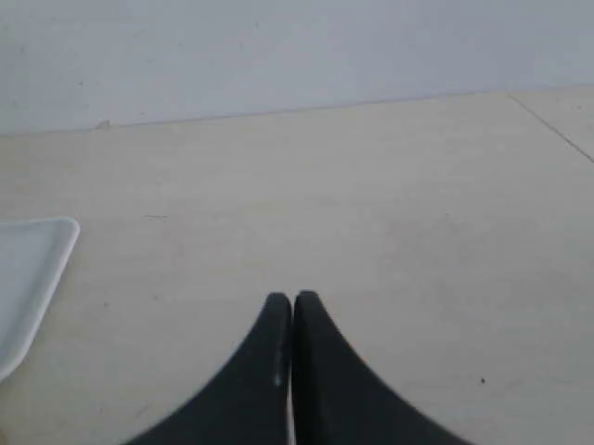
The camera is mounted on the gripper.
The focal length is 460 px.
<question>depth check: the spot at pixel (48, 104) beyond the spot at pixel (175, 344)?
(a) Yes
(b) No</question>
<answer>(a)</answer>
<question>Is the spot at pixel (346, 426) more distant from the camera than 3 cm?
(a) No
(b) Yes</question>
<answer>(b)</answer>
<question>how far away is the spot at pixel (48, 104) from the spot at pixel (219, 241)
(a) 57.9 cm
(b) 38.4 cm</question>
<answer>(b)</answer>
<question>Check: the spot at pixel (178, 375) nearer than 62 cm to camera?
(a) No
(b) Yes</question>
<answer>(b)</answer>
<question>How far does the camera sit from the spot at pixel (219, 241)?
(a) 43.2 cm
(b) 71.9 cm
(c) 119.6 cm
(d) 26.0 cm</question>
<answer>(a)</answer>
